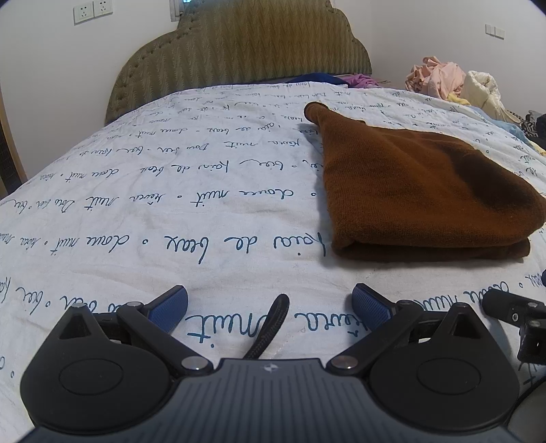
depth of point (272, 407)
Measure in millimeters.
~46 millimeters
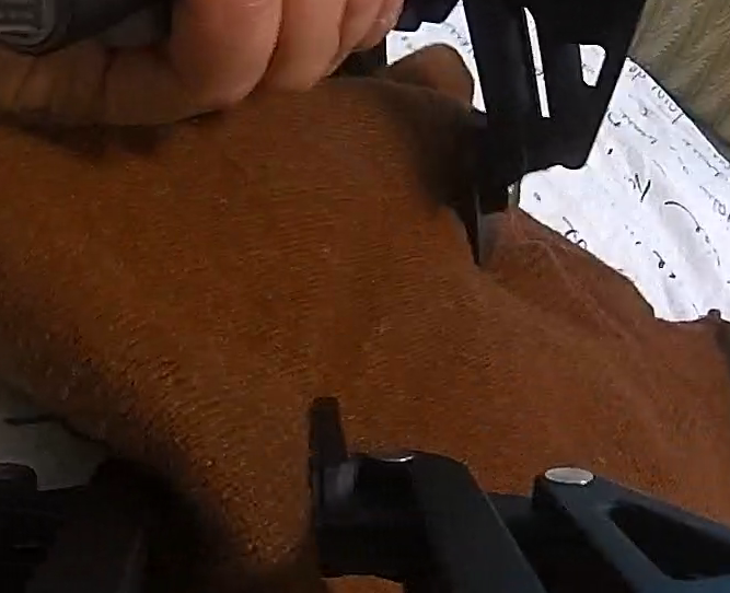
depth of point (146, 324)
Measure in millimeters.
~98 millimeters
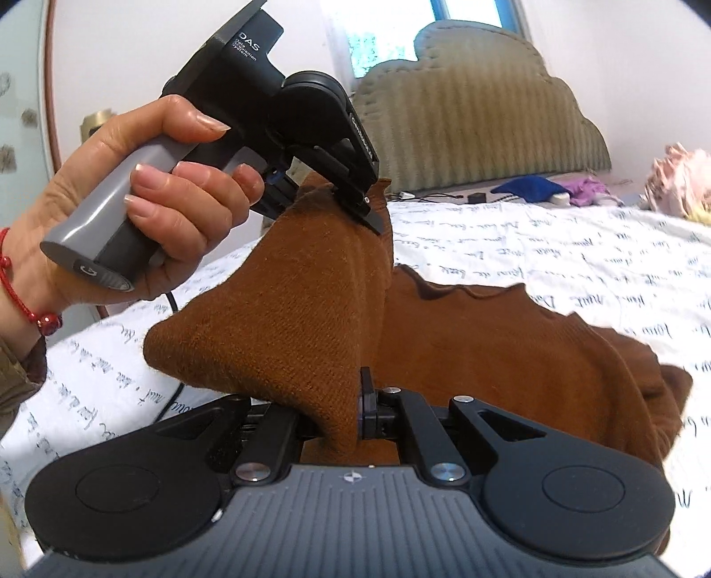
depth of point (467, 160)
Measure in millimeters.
~1244 millimeters
